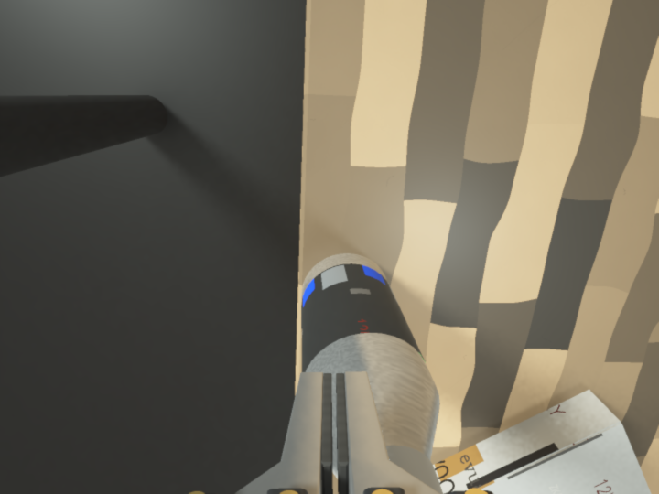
The real-world distance between the surface at (578, 114) and the bottle at (377, 345) is approximately 16.6 cm.
The real-world distance between the surface at (590, 311) and the surface at (59, 7) is approximately 111.4 cm.
The real-world distance between the surface at (354, 328) and the surface at (615, 377) is approximately 22.6 cm.
